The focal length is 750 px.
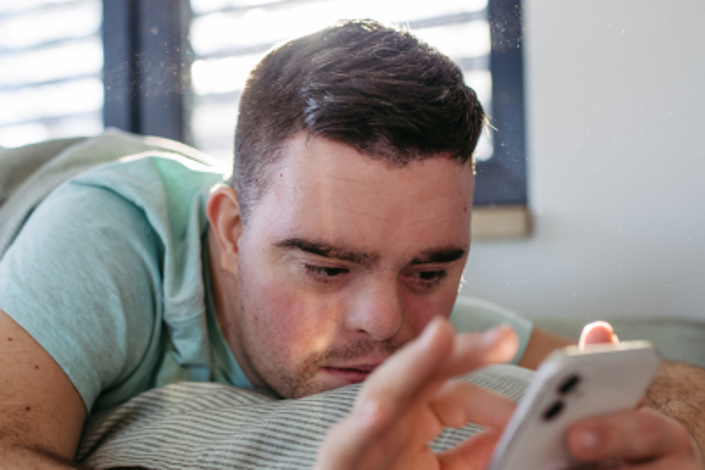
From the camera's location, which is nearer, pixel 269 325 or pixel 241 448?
pixel 241 448

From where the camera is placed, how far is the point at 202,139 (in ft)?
3.93

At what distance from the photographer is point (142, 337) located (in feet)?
2.22

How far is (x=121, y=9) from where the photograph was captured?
166 centimetres

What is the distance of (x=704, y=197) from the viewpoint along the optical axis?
0.99 metres

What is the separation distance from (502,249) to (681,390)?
277 mm

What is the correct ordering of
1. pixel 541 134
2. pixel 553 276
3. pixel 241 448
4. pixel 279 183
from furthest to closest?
1. pixel 553 276
2. pixel 541 134
3. pixel 279 183
4. pixel 241 448

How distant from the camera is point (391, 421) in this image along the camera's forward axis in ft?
1.15

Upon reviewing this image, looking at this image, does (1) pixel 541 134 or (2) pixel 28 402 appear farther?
(1) pixel 541 134

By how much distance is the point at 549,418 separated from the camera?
13.4 inches

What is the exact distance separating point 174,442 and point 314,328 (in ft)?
0.52

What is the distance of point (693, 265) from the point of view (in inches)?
43.8

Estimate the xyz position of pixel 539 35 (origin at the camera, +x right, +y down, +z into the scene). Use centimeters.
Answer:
(19, -20, 80)

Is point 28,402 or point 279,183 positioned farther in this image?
point 279,183

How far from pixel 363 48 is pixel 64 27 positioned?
1323 millimetres

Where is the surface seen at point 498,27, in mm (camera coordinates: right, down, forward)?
(151, -217, 821)

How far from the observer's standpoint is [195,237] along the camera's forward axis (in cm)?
75

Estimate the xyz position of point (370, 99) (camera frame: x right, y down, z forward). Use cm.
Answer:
(1, -11, 63)

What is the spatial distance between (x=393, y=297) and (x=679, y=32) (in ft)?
1.44

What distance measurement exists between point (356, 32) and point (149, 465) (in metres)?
0.42

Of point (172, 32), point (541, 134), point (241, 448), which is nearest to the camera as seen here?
point (241, 448)

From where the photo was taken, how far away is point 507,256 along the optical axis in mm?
940

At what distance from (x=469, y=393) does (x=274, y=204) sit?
0.29 metres
